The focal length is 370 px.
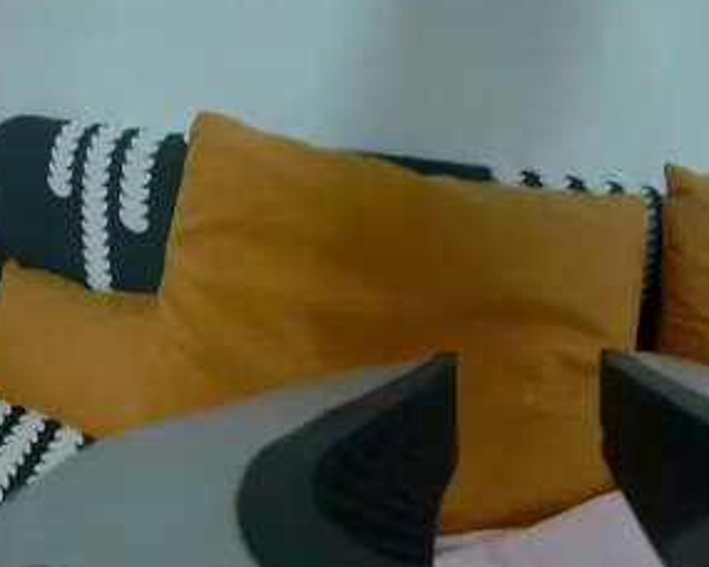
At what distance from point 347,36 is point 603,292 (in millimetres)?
403

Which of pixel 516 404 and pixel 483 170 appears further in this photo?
pixel 483 170

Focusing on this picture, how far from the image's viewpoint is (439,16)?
14.08 inches

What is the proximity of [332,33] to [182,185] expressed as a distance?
230 mm

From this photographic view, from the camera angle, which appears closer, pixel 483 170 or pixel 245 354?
pixel 245 354

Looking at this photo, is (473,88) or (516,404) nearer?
(516,404)

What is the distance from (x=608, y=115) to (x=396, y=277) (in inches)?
14.35

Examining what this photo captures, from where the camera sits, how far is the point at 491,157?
44.4 cm

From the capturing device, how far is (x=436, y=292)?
1.038 ft

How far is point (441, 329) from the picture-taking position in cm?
31.9

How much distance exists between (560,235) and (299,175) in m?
0.24

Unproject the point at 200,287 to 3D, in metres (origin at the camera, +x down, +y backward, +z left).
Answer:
(0.007, -0.352, 0.133)

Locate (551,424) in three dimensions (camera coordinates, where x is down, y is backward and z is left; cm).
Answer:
(13.4, -30.8, -15.9)

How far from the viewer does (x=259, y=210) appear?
33.4 cm

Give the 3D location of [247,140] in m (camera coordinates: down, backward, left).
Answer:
(-0.125, -0.354, 0.105)

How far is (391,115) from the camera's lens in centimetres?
43.3

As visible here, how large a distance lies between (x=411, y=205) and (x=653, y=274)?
361 mm

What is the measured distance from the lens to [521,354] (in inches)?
12.44

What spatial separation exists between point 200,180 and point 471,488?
13.82 inches

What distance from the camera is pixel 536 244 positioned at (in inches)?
12.18

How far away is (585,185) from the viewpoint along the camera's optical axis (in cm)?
43.7
